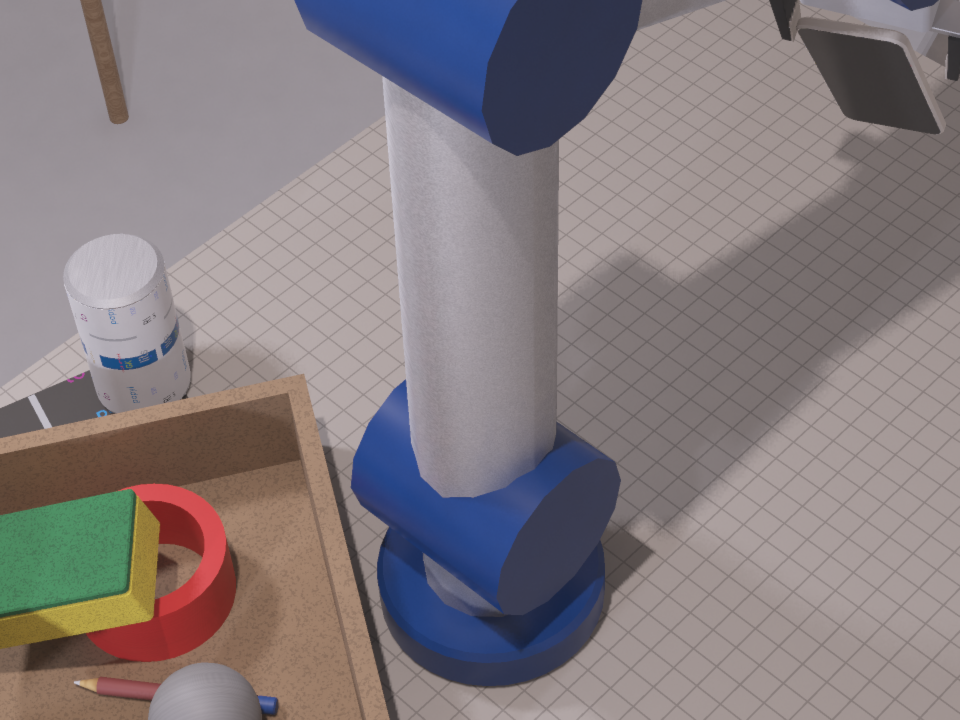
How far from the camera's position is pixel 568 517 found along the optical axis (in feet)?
3.770

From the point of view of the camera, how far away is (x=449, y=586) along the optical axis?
120.6 cm

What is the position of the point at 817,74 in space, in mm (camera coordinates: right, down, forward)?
(265, -224, 1569)

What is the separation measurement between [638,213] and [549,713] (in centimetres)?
42.6

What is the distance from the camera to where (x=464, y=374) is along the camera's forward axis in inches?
41.11

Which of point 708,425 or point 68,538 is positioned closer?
point 68,538

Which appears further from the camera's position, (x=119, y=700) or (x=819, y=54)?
(x=819, y=54)

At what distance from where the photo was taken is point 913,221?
146.3 centimetres

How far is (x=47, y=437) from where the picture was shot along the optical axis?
1.270 metres

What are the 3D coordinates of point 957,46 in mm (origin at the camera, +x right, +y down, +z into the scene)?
(287, -188, 1198)

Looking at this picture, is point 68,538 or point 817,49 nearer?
point 68,538

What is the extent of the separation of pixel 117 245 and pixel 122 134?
63.17 inches

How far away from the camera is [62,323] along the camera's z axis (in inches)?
104.02

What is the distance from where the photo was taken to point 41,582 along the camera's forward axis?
1179 mm

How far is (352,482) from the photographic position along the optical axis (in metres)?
1.181

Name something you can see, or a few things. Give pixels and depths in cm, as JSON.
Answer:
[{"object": "can", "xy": [127, 322], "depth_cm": 129.3}]

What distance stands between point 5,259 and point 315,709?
1638 millimetres

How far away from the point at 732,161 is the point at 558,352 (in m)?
0.229
